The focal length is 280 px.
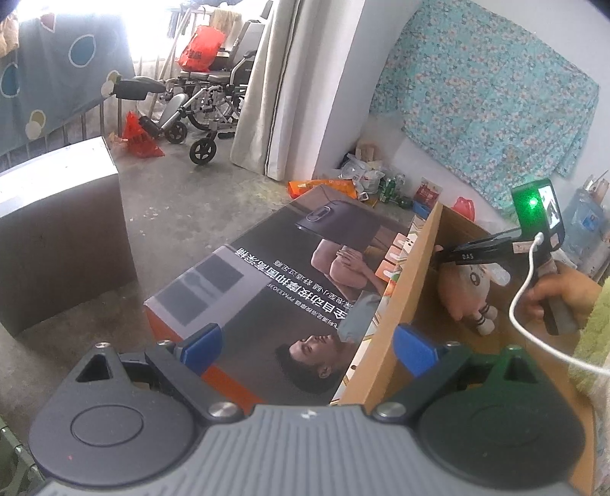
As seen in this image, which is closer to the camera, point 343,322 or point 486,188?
point 343,322

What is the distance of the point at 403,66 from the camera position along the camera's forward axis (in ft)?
4.87

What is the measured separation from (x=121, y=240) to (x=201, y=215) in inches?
19.86

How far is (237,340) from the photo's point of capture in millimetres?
354

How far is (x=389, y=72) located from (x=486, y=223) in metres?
1.20

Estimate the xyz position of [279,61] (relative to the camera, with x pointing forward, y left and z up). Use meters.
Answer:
(1.190, 0.161, 1.015)

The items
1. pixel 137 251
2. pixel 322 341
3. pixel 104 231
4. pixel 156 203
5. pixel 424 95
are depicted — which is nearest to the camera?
pixel 322 341

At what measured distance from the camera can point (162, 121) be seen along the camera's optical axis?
121.2 centimetres

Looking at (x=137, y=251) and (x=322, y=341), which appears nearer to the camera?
(x=322, y=341)

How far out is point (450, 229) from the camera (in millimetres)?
419

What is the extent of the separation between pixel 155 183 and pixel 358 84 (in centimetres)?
122.9

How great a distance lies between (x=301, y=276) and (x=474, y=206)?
5.229 ft

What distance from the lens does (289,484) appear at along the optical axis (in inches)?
1.56

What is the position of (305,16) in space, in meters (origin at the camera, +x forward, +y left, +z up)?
(1.015, 0.027, 1.190)

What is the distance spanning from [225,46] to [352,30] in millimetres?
1115

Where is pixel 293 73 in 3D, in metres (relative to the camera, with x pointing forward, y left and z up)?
(1.220, 0.091, 0.949)

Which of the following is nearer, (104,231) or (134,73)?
(104,231)

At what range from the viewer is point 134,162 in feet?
4.61

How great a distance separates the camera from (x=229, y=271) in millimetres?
435

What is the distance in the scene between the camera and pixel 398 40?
4.592 feet

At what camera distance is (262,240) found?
50.6cm

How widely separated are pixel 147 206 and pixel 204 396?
1.35 metres

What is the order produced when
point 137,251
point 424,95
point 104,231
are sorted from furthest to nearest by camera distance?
point 424,95 → point 137,251 → point 104,231
